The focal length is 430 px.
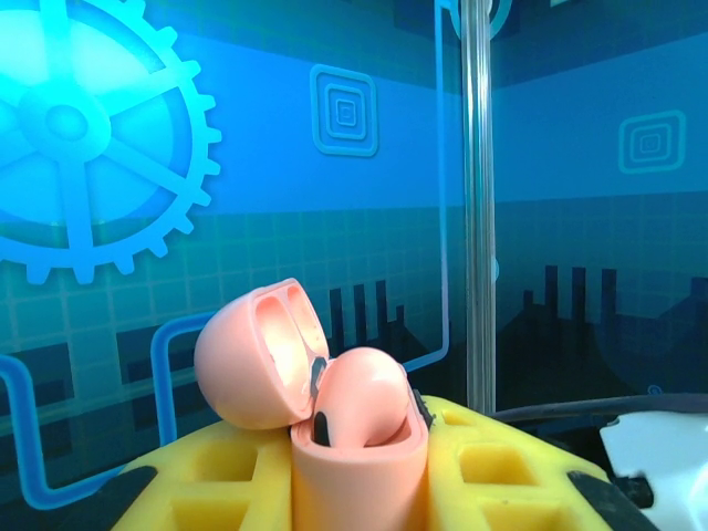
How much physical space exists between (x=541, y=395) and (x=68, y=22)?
31.68 inches

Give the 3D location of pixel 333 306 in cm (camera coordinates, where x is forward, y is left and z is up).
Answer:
(59.2, 2.8, -5.8)

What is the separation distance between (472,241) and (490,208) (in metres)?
0.065

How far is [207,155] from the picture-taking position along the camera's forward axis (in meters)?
0.470

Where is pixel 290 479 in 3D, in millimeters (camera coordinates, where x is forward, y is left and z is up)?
(68, 10, -34)

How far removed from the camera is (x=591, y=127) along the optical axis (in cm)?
62.4

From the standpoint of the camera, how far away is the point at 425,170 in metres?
0.696

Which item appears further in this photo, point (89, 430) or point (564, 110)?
point (564, 110)

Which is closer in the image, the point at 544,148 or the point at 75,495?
the point at 75,495

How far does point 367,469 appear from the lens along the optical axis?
6.4 cm

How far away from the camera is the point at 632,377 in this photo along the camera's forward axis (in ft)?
2.034

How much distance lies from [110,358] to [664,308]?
68.2 centimetres

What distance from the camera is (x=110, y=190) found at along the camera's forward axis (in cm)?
41.1

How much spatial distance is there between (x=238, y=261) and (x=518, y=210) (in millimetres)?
475

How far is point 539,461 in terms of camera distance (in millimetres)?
66

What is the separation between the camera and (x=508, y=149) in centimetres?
72.4

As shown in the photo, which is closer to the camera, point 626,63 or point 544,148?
point 626,63

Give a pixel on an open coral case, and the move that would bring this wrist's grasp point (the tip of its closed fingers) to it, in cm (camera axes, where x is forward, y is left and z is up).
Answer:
[360, 481], offset (-3.1, 0.0, 0.3)
